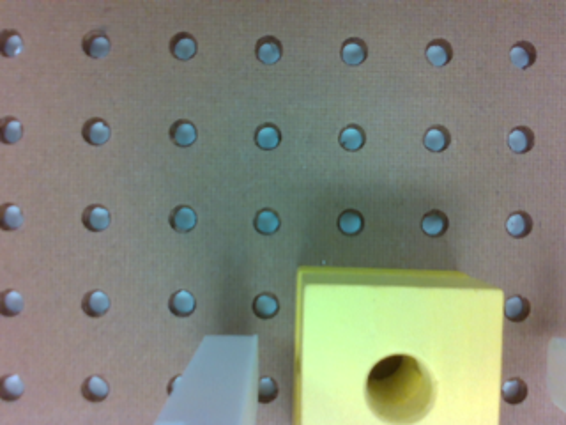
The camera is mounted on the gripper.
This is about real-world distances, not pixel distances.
The direct distance between the spot at x=363, y=38 and the spot at x=275, y=82 works out to 2.9 cm.
distance from the spot at x=202, y=232 to the spot at x=167, y=135 is roughly 3.1 cm
The spot at x=299, y=176 appears at a camera distance of 16.2 cm.
Between the spot at x=299, y=176 and the spot at x=105, y=69, the distance is 6.5 cm.
The camera depth at the spot at x=275, y=82 is 16.2 cm.
Seen from the camera, the spot at x=167, y=135 lies at a depth of 16.1 cm.
